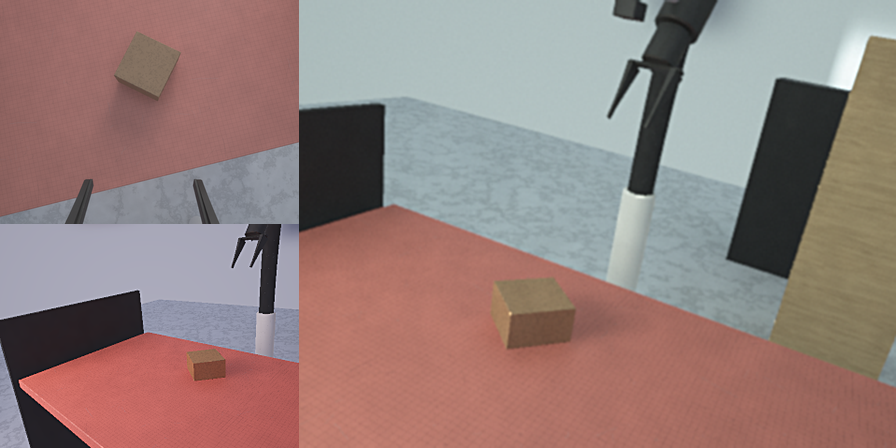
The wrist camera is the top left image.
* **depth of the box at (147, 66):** 0.38m
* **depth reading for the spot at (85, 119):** 0.43m
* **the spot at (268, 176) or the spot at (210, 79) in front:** the spot at (210, 79)
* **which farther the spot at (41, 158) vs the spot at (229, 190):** the spot at (229, 190)
